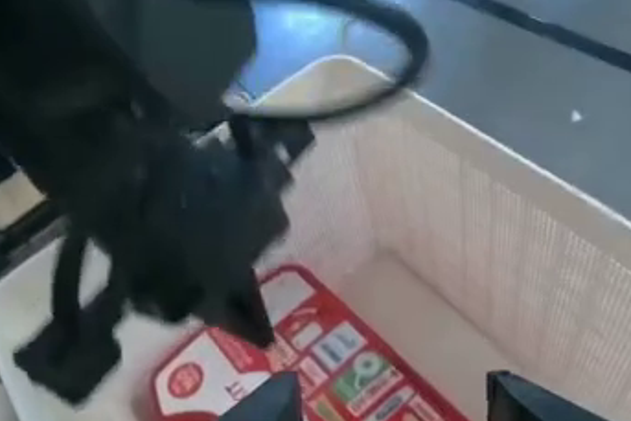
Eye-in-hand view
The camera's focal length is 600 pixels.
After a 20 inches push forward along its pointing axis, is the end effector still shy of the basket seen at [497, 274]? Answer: no
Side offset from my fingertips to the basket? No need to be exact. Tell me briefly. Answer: 4 inches right, approximately.
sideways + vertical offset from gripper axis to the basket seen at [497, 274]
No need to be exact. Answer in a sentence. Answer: You'd move 4 inches right and 3 inches down.
